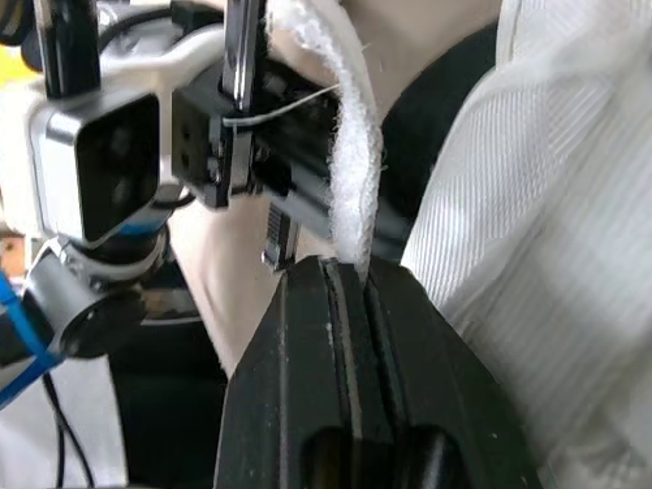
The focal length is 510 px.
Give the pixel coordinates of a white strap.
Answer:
(355, 193)

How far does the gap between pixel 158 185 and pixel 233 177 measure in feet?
0.098

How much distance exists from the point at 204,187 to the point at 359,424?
13.1 cm

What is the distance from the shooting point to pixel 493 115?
98 millimetres

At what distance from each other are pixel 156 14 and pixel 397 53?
0.323 feet

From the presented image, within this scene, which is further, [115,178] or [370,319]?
[115,178]

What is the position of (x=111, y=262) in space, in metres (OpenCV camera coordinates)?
(-0.123, 0.010, 0.284)

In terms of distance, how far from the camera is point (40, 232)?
0.149 metres

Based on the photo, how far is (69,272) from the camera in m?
0.293

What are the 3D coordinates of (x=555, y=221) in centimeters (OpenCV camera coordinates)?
(3.5, -0.4, 8.0)

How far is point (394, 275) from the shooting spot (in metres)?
0.079

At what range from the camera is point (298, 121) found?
173mm

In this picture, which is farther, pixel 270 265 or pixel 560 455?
pixel 270 265

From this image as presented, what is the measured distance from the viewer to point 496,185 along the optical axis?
9.1 centimetres

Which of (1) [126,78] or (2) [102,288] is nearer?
(1) [126,78]

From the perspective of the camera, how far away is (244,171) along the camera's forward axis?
0.173 metres

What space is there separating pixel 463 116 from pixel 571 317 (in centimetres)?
4.8

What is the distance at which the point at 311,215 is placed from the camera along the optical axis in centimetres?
16.0
